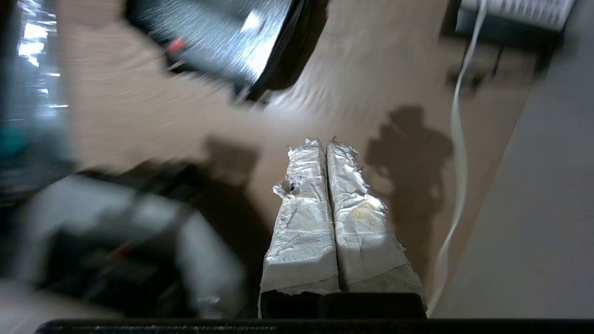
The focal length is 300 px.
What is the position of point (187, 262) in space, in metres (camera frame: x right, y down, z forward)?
(-0.201, 0.169, 0.540)

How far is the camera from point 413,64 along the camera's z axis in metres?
0.651

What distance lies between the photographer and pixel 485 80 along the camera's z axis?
63.6cm

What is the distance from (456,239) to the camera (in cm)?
73.9

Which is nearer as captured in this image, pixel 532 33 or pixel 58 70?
pixel 532 33

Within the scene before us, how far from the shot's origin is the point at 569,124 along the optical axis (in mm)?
513

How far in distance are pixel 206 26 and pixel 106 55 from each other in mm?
357

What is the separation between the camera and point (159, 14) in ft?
1.774

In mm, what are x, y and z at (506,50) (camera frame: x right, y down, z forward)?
(429, -243, 613)

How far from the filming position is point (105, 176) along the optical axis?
1.859 ft

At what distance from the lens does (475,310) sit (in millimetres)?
652

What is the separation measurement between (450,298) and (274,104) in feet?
2.149

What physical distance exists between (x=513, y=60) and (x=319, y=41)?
406mm

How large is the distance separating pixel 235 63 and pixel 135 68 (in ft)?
1.091

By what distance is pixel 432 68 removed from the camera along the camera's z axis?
64.8cm

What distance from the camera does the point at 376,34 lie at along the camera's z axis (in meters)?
0.646

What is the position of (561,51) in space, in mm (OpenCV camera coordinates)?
(499, -222, 566)

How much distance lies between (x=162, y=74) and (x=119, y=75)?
115 mm

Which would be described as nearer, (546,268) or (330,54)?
(546,268)

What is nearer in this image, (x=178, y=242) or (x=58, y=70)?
(x=178, y=242)

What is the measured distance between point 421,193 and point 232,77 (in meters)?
0.503
